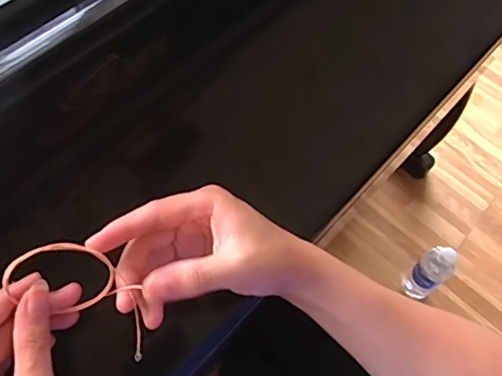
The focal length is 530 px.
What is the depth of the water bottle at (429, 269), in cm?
111.0
